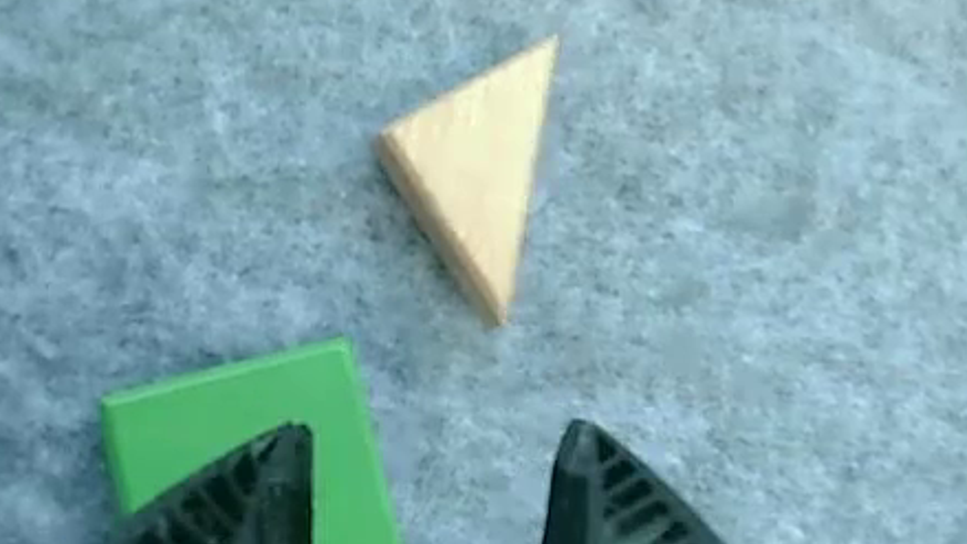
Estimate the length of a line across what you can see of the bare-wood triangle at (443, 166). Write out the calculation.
Actual size ~ 2.4 cm
Edge pixels: (380, 155), (534, 182)
Size in pixels = sqrt((534 - 380)**2 + (182 - 155)**2) = 156 px
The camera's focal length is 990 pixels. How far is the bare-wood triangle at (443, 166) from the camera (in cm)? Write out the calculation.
Depth = focal length * actual size / size in pixels = 990 * 2.4 / 156 = 15.2 cm
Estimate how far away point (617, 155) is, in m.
0.166
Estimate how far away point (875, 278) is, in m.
0.170
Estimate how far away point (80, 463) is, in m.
0.138
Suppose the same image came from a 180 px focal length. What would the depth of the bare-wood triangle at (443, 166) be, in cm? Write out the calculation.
Depth = focal length * actual size / size in pixels = 180 * 2.4 / 156 = 2.8 cm
